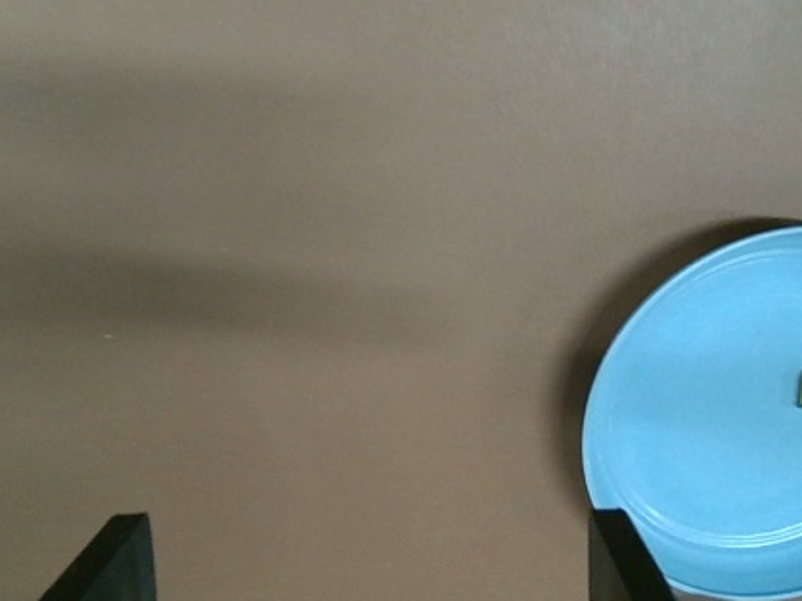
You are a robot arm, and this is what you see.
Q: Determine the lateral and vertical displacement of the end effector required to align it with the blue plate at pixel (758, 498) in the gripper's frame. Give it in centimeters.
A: 18.6 centimetres right, then 9.1 centimetres down
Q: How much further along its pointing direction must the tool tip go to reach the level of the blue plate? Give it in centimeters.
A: Approximately 20.2 centimetres
